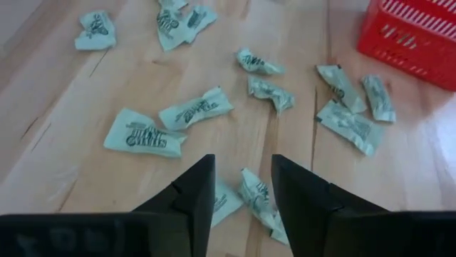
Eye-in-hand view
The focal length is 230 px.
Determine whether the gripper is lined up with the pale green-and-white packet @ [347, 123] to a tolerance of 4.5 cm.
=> No.
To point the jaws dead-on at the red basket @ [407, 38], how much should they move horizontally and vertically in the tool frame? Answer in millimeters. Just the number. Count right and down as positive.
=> (+171, -58)
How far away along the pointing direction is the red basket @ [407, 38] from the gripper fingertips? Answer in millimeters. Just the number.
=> 151
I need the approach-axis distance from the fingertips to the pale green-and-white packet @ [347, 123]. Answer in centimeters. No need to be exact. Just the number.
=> 11
